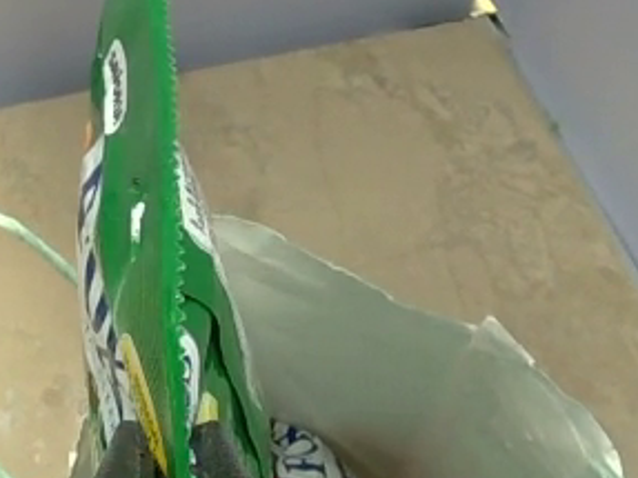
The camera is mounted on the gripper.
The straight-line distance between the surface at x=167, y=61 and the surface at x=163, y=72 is 0.3 cm.
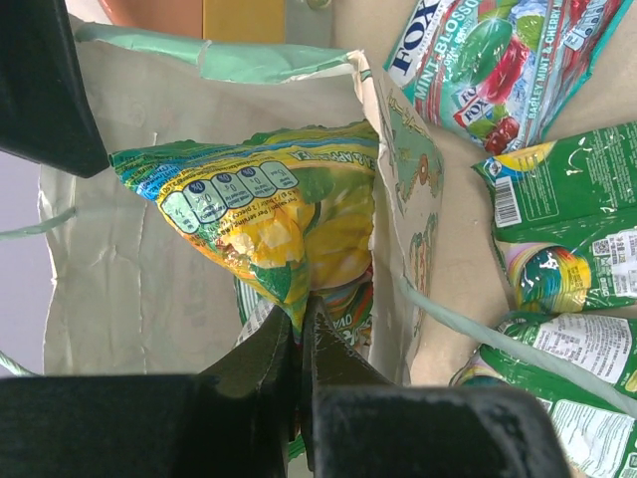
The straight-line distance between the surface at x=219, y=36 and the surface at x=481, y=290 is 28.3 cm.
